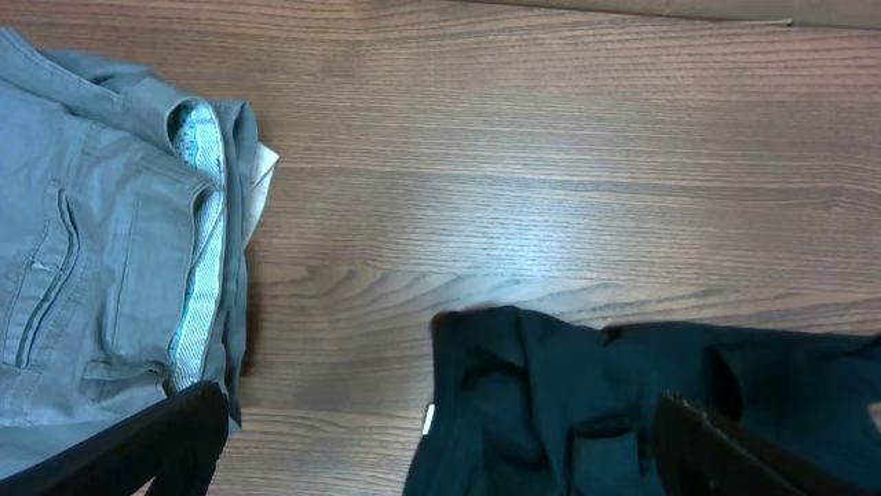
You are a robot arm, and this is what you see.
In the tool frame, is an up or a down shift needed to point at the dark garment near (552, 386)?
Down.
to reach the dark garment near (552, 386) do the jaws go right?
Yes.
